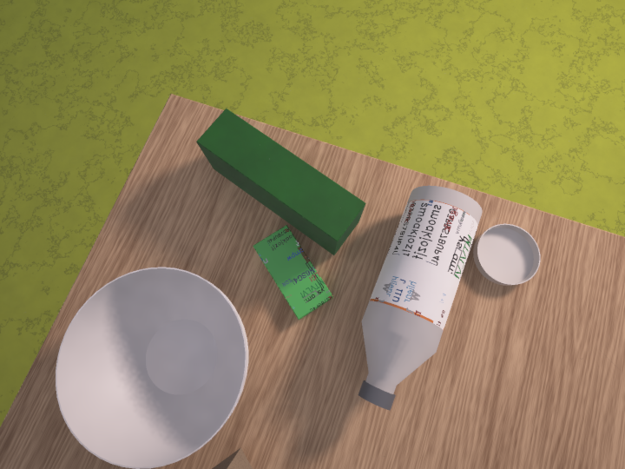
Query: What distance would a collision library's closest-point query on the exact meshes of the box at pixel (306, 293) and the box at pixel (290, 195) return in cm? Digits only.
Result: 0.5
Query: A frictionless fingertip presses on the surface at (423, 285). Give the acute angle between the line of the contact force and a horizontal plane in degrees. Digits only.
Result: 88
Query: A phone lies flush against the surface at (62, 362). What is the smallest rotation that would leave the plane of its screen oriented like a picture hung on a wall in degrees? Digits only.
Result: 3
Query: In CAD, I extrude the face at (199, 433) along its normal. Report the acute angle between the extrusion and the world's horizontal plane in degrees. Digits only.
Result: 24
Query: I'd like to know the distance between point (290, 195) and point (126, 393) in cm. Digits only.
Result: 23.9
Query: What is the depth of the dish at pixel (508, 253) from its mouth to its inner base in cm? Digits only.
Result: 1.0
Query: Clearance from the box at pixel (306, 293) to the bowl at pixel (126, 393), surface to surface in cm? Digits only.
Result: 5.3
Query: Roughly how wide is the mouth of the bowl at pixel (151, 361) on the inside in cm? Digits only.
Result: 15.2
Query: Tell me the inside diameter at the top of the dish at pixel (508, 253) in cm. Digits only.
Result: 6.1
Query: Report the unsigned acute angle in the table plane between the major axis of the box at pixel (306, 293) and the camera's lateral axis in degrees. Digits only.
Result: 57
